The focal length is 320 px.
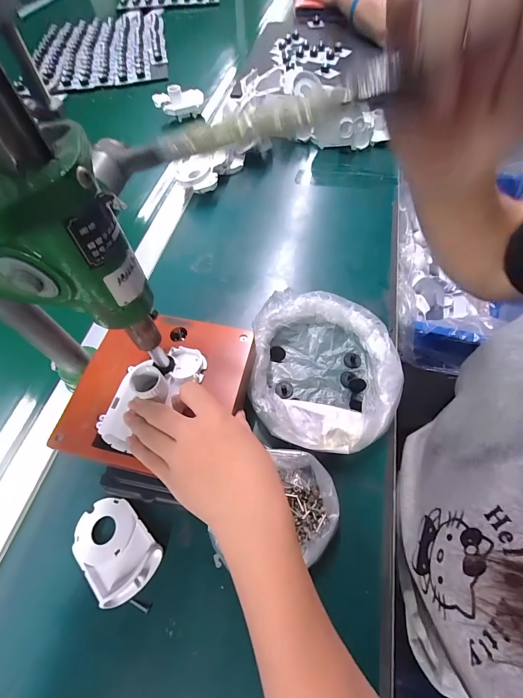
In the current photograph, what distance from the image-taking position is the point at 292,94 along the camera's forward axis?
22.66 inches

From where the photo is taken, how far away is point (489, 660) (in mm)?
168

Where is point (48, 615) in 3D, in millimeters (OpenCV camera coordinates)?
(-183, 230, 277)

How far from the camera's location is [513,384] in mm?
230

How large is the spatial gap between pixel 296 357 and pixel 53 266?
274 millimetres

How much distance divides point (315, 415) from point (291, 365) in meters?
0.08

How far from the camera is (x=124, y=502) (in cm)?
30.7

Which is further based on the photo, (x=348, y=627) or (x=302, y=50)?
(x=302, y=50)

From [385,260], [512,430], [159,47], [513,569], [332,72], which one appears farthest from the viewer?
[159,47]

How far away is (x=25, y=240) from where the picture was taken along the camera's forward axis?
153mm

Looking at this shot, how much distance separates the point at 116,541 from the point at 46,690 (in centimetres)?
10.6

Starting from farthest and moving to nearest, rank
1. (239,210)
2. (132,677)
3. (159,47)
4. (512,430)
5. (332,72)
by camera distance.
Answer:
(159,47) > (332,72) > (239,210) > (132,677) > (512,430)

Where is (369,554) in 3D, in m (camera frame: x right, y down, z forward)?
(0.099, 0.186, 0.287)

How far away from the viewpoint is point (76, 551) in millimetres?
291

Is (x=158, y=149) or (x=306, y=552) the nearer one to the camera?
(x=158, y=149)

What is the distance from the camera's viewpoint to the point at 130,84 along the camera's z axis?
0.75 m

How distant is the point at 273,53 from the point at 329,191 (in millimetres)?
561

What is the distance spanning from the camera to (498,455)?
22.3cm

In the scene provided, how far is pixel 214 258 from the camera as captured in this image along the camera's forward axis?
0.47 meters

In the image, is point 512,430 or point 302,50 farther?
point 302,50

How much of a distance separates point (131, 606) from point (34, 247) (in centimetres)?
29.3

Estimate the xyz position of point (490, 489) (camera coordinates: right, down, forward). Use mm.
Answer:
(157, 96, 215)

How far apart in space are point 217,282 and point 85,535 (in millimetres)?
324
